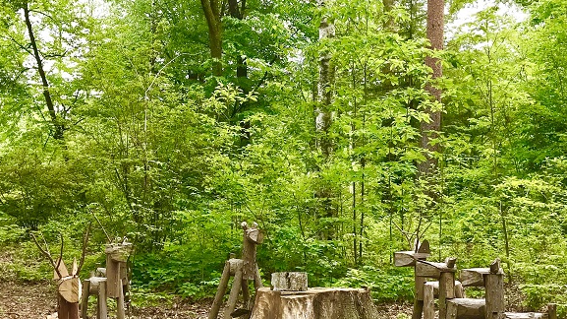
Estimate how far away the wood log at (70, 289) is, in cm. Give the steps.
Edge pixels: (70, 275), (70, 303)
Real size ~ 24.0 cm
Size in pixels = 303 - 275 = 28 px
Focal length ~ 600 px
Depth = focal length * real size / size in pixels = 600 * 24.0 / 28 = 514.3 cm
